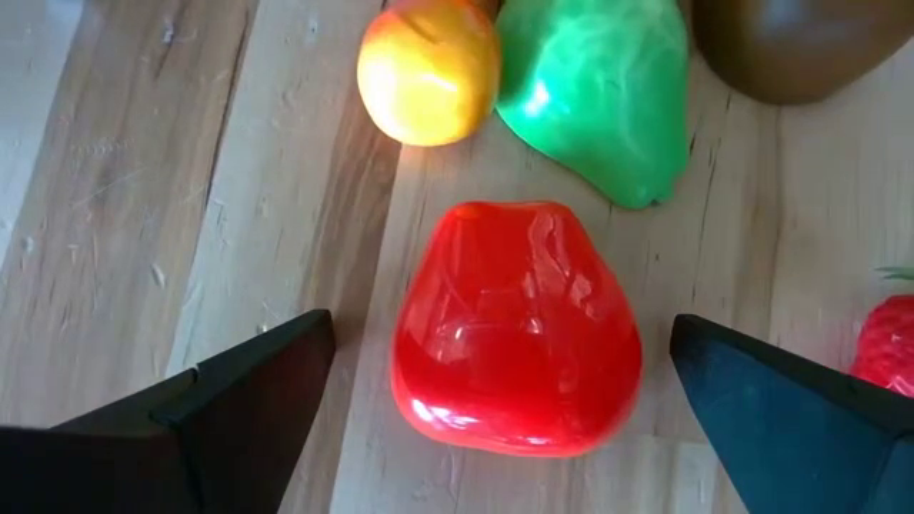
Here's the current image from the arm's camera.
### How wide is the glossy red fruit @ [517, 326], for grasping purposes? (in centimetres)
5.0 centimetres

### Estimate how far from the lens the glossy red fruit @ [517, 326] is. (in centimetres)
8.8 centimetres

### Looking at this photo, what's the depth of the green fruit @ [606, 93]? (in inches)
3.8 inches

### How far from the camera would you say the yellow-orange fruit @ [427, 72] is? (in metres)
0.092 metres

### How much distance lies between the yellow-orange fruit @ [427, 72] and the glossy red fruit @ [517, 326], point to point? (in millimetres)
53 millimetres

